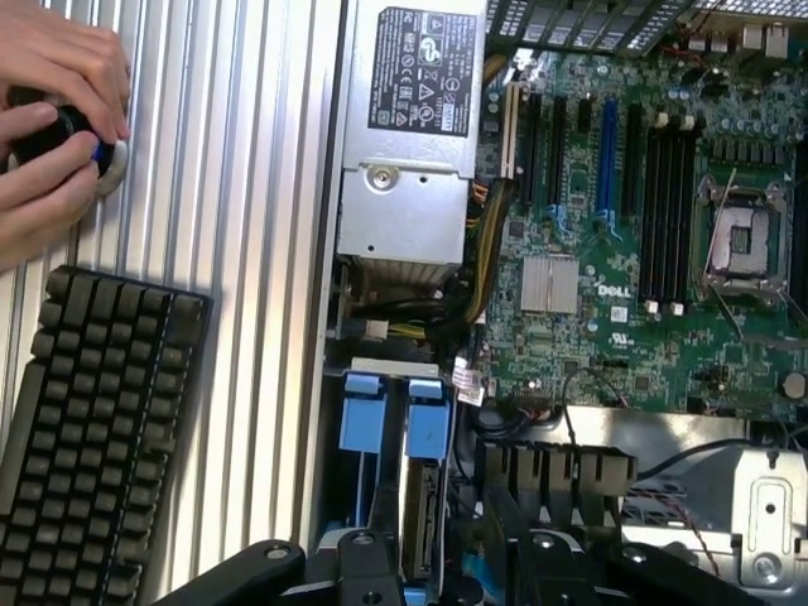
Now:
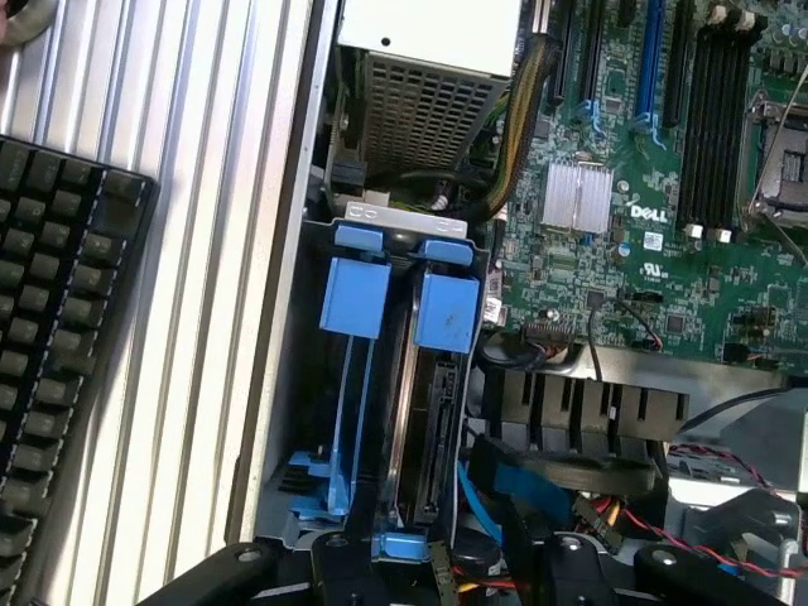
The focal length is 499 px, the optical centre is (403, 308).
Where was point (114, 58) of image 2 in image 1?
[171, 198]
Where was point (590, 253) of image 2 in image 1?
[564, 328]
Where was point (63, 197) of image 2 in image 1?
[144, 321]
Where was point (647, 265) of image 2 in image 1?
[614, 335]
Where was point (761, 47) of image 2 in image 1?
[706, 137]
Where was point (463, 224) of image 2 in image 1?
[435, 365]
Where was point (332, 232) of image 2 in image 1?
[343, 382]
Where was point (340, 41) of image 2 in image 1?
[339, 251]
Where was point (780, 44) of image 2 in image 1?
[723, 134]
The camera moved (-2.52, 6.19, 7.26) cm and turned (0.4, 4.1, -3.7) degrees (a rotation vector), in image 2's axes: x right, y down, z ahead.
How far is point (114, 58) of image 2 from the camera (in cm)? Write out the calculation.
Match in image 1: (171, 198)
Lens distortion: small
Corrected for the turn = (171, 198) rotated by (-0.4, -4.1, 3.7) degrees = (134, 181)
Parallax in y = 181 - 58 = 123 px
Pixels from centre = 181 - 308 = -127 px
Depth = (focal length * move down - pixels from centre * move ahead) / parallax = (499 * 6.19 - (-127) * 7.26) / 123 = (3088.81 - (-922.02)) / 123 = 4010.83 / 123 = 32.6 cm
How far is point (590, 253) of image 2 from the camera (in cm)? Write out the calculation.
Match in image 1: (564, 328)
Lens distortion: small
Corrected for the turn = (564, 328) rotated by (-0.4, -4.1, 3.7) degrees = (524, 340)
Parallax in y = 340 - 253 = 87 px
Pixels from centre = 340 - 308 = 32 px
Depth = (focal length * move down - pixels from centre * move ahead) / parallax = (499 * 6.19 - 32 * 7.26) / 87 = (3088.81 - 232.32) / 87 = 2856.49 / 87 = 32.8 cm
